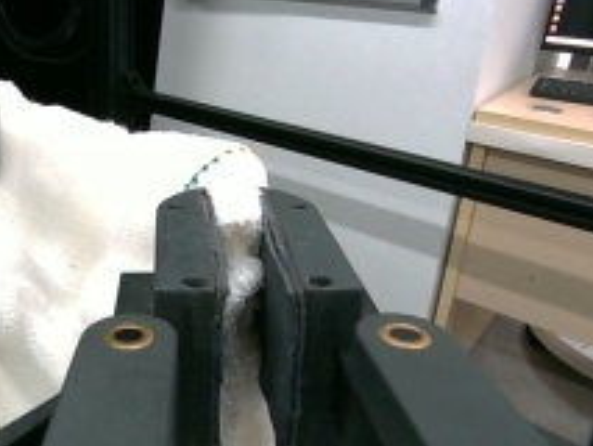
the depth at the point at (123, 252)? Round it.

14 centimetres

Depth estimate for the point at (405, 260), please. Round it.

141 centimetres

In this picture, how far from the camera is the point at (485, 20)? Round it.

116 centimetres

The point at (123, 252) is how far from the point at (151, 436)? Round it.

9 centimetres

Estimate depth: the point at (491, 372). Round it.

171 centimetres

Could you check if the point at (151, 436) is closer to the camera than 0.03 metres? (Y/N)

N

